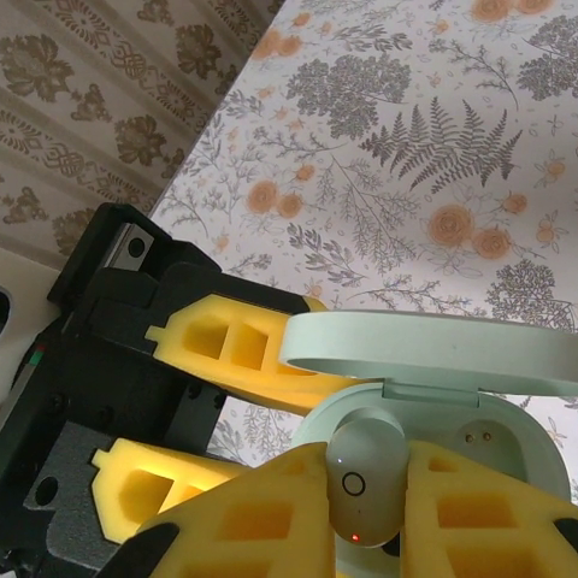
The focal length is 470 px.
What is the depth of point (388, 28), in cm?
51.5
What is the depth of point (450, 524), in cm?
7.1
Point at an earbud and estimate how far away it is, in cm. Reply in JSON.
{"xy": [367, 452], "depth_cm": 7.9}
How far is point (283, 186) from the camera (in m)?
0.51
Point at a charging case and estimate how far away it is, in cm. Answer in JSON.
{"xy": [399, 360], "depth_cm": 7.2}
